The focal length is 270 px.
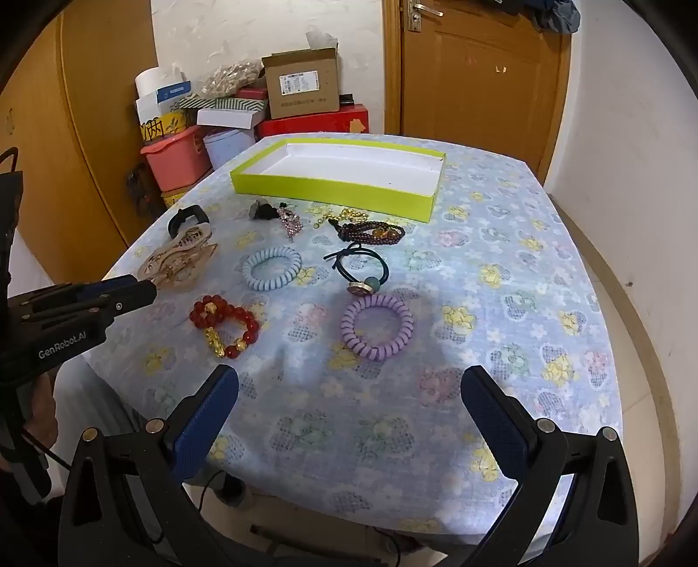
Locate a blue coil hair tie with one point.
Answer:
[251, 273]

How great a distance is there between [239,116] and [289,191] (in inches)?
25.02

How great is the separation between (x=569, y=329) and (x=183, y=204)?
20.37 inches

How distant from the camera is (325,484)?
0.12m

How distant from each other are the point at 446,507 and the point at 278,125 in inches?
40.48

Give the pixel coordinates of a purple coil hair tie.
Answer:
(349, 327)

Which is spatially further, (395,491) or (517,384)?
(517,384)

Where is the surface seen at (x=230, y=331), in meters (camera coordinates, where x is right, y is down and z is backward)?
(-0.092, 0.031, -0.194)

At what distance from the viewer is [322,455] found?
0.438 feet

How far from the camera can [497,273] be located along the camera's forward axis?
0.22 metres

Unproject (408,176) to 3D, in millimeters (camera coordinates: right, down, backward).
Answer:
(85, -164, -347)

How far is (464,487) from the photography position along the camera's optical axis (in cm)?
11.2

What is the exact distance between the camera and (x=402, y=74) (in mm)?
773

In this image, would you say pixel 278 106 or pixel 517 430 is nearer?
pixel 517 430

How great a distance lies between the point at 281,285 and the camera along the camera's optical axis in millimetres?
220

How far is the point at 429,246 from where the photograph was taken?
0.817 ft

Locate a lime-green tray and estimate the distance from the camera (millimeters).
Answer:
[332, 190], 291 millimeters

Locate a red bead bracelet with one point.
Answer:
[225, 325]

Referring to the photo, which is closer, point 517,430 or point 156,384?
point 517,430

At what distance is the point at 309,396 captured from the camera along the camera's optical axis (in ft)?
0.52

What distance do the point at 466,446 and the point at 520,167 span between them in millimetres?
501
